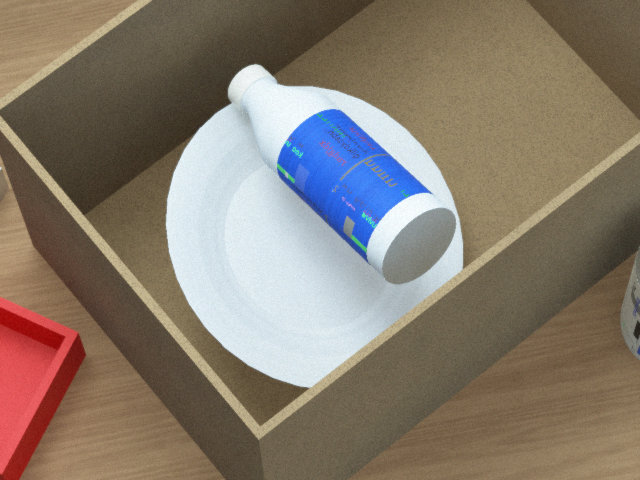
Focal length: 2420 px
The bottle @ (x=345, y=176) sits 1.46 metres from the camera.
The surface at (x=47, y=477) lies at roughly 1.57 metres from the camera.
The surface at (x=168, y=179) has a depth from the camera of 1.64 metres.
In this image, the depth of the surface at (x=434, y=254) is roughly 1.47 metres.
